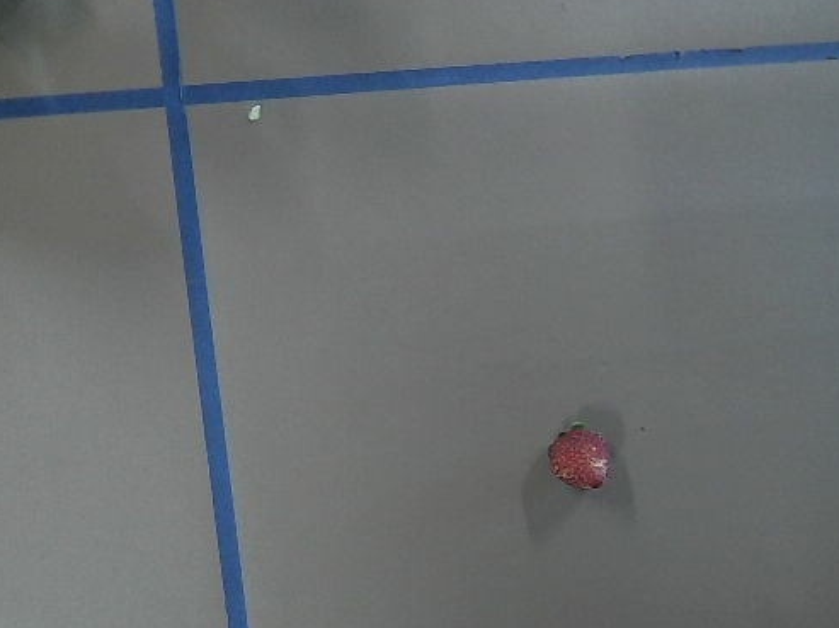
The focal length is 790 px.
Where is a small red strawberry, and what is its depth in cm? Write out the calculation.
Location: (579, 455)
Opposite edges: (554, 440), (608, 475)
Size in pixels = √((608 − 554)² + (475 − 440)²) = 64 px
Actual size ≈ 3.2 cm
Depth = focal length × actual size / size in pixels = 790 × 3.2 / 64 = 39.5 cm
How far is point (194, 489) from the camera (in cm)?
39.8
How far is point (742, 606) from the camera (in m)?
0.432
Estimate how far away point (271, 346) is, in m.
0.402
